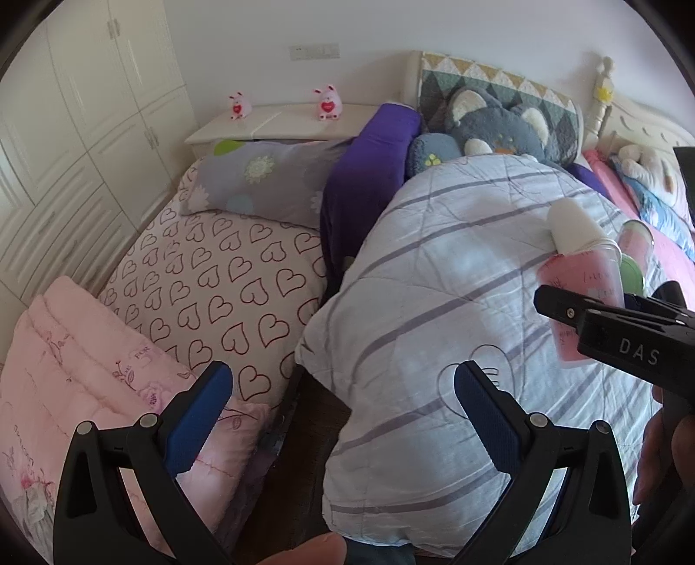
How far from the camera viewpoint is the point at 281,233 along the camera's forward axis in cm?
85.8

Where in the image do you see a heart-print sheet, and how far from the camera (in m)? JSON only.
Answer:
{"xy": [226, 278], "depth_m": 0.779}

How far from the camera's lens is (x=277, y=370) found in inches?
24.50

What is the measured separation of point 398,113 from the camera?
76.3 centimetres

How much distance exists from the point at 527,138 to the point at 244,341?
1077 millimetres

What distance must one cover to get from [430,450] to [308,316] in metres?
0.563

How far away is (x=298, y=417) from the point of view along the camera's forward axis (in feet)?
2.624

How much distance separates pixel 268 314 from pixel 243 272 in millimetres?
179

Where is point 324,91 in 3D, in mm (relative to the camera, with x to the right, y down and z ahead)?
(-71, -815, 906)

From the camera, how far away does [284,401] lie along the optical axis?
0.645 meters

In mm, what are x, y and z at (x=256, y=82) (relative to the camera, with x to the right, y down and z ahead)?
(-464, -1106, 1092)

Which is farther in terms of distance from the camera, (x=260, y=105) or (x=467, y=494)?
(x=260, y=105)

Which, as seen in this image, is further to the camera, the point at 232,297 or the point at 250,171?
the point at 250,171

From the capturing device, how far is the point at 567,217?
0.652ft

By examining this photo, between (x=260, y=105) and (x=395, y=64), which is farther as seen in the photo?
(x=260, y=105)

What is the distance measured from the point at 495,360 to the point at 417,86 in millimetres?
993

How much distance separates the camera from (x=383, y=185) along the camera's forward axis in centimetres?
56.0

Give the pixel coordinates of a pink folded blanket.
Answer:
[74, 378]

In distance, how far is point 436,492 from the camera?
131mm

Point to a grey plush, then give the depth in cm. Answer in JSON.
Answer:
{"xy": [494, 126], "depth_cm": 64.9}
